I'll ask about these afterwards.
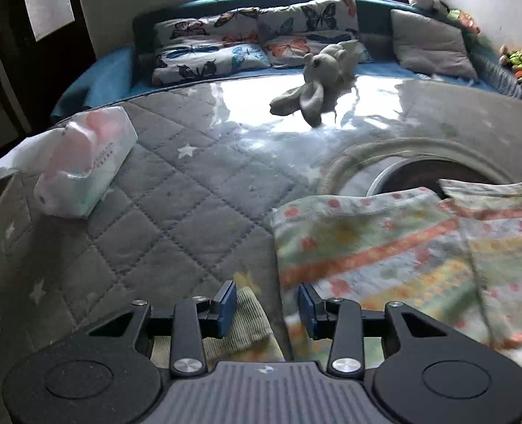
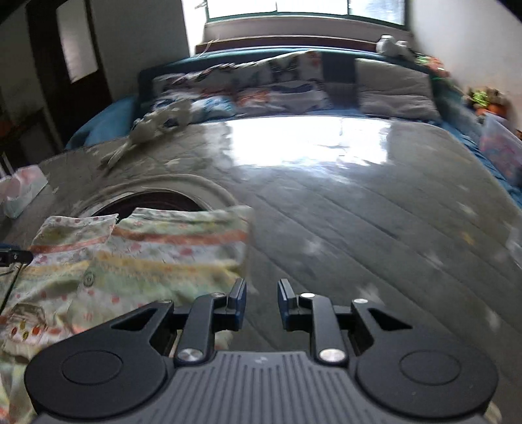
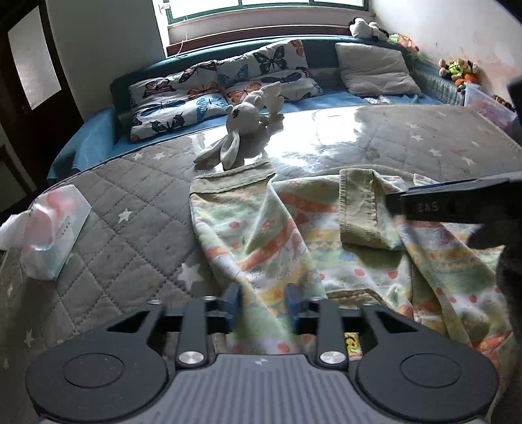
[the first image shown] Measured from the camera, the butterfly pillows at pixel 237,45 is 123.1 centimeters away.
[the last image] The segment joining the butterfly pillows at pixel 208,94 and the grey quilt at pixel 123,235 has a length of 129.1 centimeters.
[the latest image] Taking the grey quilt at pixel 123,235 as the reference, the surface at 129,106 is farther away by 101.9 centimeters.
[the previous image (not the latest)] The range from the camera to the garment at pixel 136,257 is 23.1 centimeters.
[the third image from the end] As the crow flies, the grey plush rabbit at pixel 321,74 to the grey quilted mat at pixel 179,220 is 27.0 centimeters.
